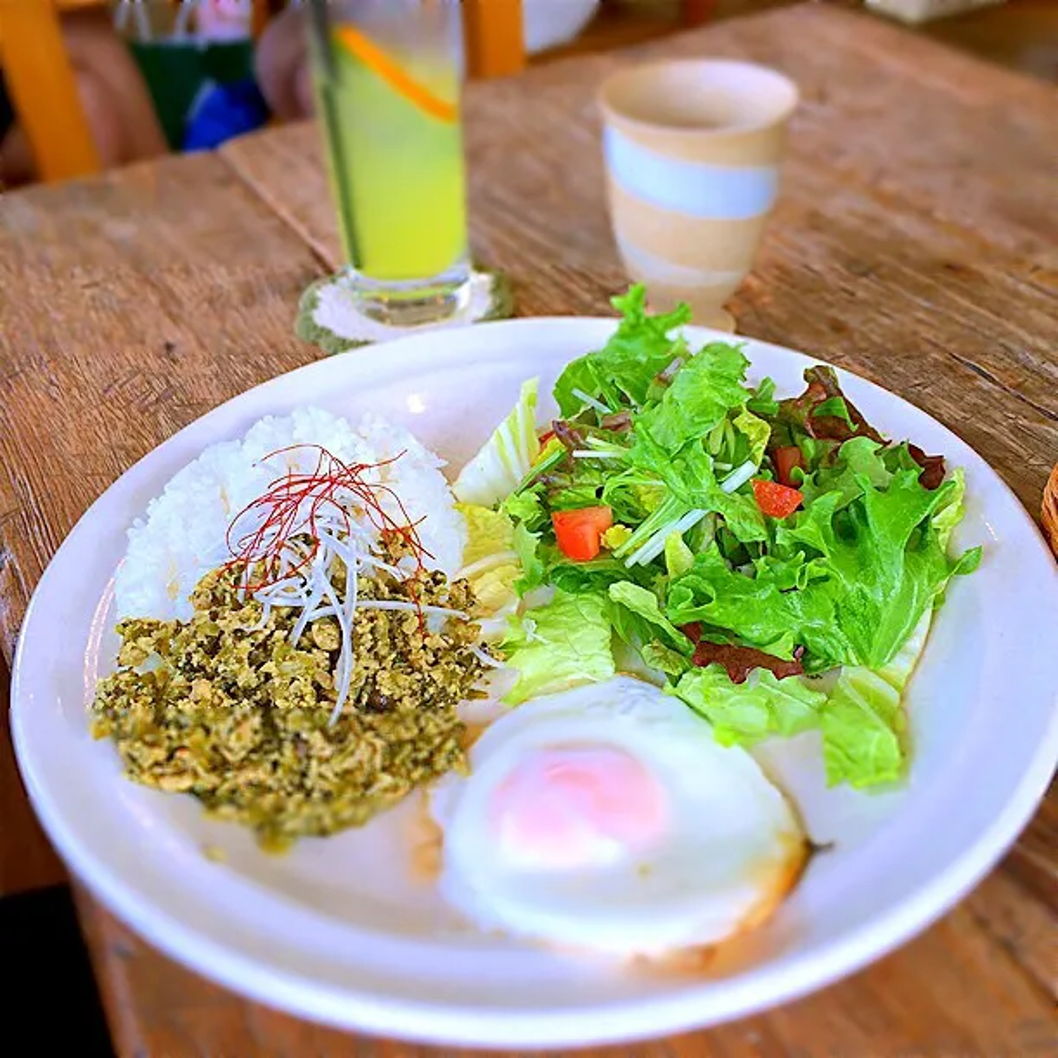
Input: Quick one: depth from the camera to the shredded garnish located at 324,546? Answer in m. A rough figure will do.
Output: 0.50 m.
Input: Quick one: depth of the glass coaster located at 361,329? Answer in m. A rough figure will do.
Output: 0.64 m.
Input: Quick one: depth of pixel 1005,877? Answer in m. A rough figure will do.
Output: 0.44 m.
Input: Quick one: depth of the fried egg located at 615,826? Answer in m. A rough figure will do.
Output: 0.44 m.
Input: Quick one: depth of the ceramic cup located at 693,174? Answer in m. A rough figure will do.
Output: 0.58 m.
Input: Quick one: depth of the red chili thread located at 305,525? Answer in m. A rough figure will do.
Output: 0.51 m.
